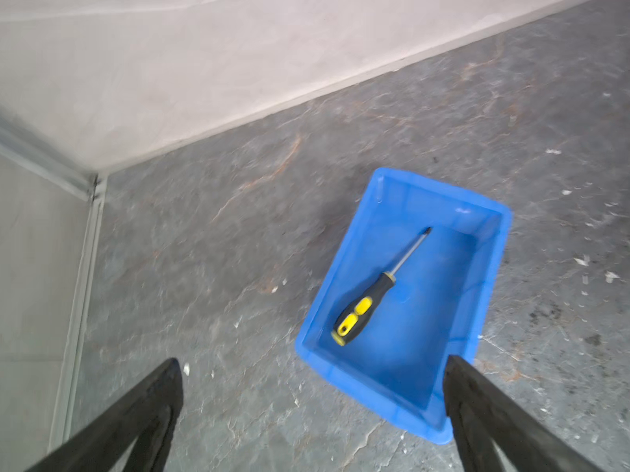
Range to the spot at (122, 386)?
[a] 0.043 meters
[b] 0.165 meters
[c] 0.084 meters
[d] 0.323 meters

[d]

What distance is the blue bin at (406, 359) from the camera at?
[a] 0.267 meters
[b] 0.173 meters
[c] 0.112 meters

[a]

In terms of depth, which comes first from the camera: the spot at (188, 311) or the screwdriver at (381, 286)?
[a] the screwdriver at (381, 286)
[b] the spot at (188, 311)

[a]

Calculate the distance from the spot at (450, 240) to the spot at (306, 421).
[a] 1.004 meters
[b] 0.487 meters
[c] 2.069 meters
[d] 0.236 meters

[d]

